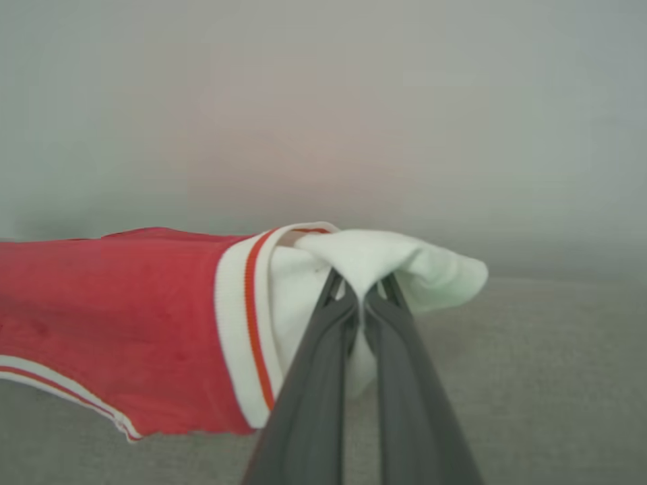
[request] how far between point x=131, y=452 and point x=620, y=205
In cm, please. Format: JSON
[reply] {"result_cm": 52}
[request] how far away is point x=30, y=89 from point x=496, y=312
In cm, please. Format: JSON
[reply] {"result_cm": 57}
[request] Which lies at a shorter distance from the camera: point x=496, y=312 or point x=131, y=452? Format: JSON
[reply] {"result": "point x=131, y=452"}
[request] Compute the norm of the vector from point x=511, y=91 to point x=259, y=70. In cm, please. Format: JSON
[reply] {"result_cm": 25}
